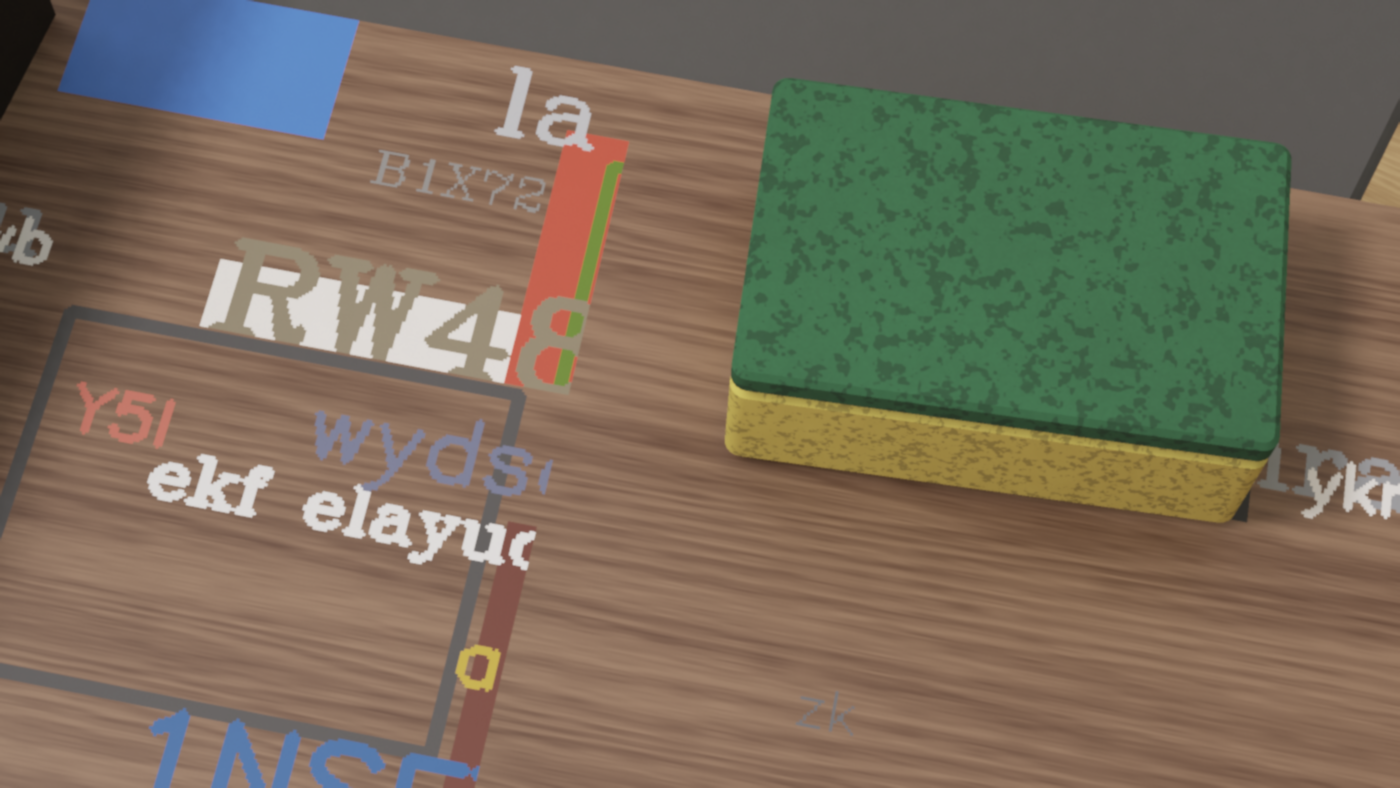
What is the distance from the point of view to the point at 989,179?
0.386 metres

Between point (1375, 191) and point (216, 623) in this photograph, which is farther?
point (1375, 191)

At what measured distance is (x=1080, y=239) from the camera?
1.252ft

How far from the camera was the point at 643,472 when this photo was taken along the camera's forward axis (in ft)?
1.307

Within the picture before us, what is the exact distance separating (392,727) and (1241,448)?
139 mm

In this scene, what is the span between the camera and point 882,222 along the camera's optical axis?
1.253 ft

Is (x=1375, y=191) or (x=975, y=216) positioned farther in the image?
(x=1375, y=191)

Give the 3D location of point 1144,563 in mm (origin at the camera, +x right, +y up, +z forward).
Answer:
(73, -28, 394)

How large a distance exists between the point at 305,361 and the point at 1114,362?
0.135m

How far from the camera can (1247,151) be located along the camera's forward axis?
389 mm

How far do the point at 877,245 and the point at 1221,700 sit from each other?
0.300ft

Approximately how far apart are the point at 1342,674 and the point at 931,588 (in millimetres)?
67

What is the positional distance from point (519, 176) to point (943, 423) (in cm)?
9.4

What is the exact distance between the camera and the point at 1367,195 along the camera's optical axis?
1357 millimetres

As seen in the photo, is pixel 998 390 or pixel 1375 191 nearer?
pixel 998 390

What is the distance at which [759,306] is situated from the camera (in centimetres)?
37.5

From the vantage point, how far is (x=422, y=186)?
42.0 cm

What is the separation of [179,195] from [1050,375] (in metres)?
0.155

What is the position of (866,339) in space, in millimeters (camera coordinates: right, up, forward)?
(26, 8, 373)

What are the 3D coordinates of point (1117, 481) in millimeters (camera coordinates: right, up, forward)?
(67, -14, 386)

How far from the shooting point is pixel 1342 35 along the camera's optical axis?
439 millimetres
